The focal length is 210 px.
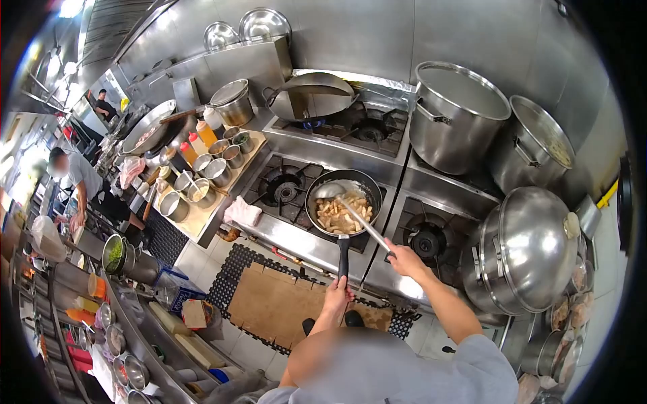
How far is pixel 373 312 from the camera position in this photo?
48.19 inches

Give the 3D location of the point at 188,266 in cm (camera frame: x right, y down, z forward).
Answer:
(-117.8, 58.6, 160.6)

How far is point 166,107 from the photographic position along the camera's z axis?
121.4 cm

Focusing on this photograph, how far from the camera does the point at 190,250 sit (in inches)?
66.43

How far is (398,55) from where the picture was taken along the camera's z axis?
0.691m

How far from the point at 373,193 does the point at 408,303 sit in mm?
507

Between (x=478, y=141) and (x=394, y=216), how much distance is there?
17.74 inches

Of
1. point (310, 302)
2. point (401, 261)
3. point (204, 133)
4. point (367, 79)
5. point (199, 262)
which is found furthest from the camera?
point (199, 262)

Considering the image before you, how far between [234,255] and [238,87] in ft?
4.137

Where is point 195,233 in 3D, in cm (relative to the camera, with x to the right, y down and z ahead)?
(-52.8, 13.0, 80.5)

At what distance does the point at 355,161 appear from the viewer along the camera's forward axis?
925 millimetres

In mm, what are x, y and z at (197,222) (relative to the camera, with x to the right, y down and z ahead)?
(-541, 87, 842)

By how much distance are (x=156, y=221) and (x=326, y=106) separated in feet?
7.516

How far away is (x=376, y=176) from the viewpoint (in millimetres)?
922

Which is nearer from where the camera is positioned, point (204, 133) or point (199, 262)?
point (204, 133)

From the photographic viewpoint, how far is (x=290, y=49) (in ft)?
2.974

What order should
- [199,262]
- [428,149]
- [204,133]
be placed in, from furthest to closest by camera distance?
[199,262] → [204,133] → [428,149]

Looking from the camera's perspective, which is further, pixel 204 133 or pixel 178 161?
pixel 204 133

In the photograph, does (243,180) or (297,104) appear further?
(297,104)

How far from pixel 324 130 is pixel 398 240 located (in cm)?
56.0

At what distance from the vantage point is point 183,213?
2.890ft

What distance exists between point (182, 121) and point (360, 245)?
1432mm

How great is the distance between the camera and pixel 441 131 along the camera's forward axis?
1.990 feet
